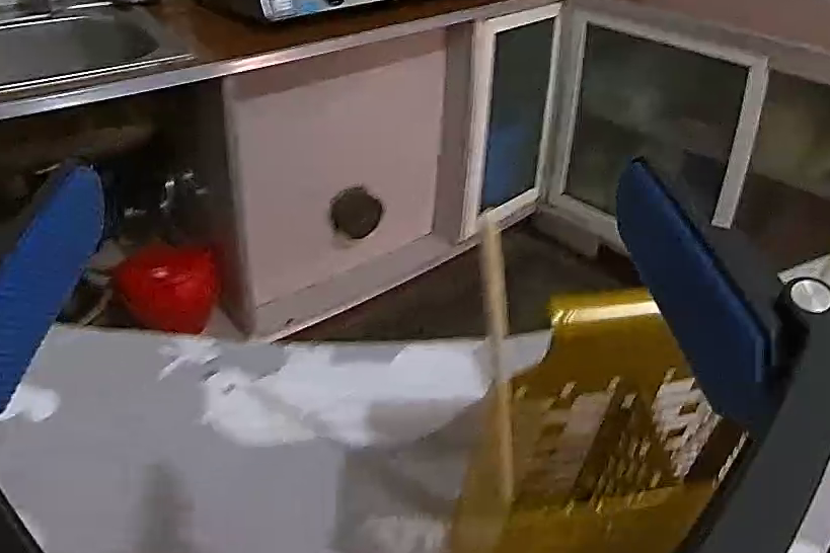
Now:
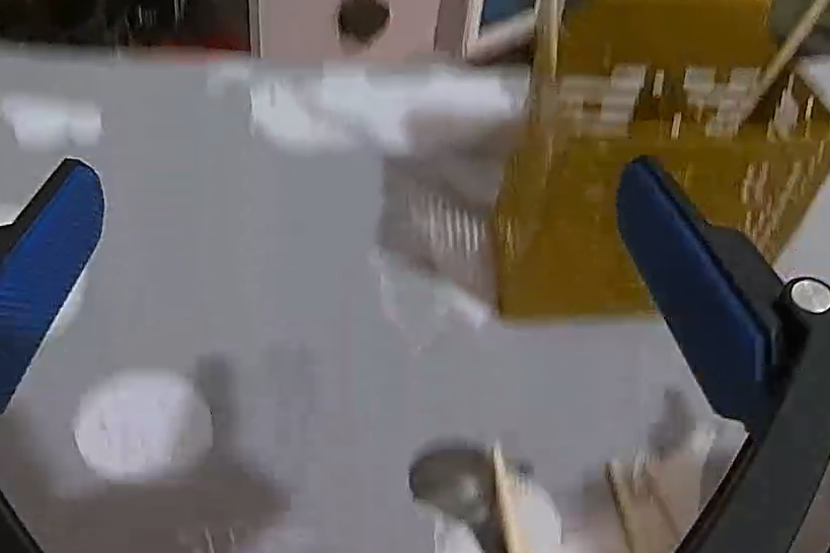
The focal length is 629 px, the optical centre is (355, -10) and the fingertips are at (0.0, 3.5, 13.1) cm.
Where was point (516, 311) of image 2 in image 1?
out of view
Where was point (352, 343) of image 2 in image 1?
out of view
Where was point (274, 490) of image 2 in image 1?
out of view
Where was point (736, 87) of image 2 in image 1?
[699, 417]
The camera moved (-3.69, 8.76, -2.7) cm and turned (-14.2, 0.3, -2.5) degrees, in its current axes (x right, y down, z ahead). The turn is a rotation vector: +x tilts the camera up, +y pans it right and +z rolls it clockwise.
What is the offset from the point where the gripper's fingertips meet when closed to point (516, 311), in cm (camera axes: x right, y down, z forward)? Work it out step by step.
In image 1: out of view, so can't triangulate
Depth ≈ 27.6 cm
Right of the camera ≈ 8.0 cm
Down from the camera ≈ 16.0 cm
Offset = (right, down, depth) - fingertips = (8.0, 16.0, 27.6) - (0.0, 3.5, 13.1) = (8.0, 12.5, 14.5) cm
Is that point where the fingertips would close? no
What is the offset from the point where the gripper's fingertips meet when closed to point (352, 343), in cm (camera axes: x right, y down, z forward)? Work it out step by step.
In image 1: out of view, so can't triangulate
Depth ≈ 26.6 cm
Right of the camera ≈ -0.2 cm
Down from the camera ≈ 16.9 cm
Offset = (right, down, depth) - fingertips = (-0.2, 16.9, 26.6) - (0.0, 3.5, 13.1) = (-0.2, 13.4, 13.5) cm
Is that point where the fingertips would close? no
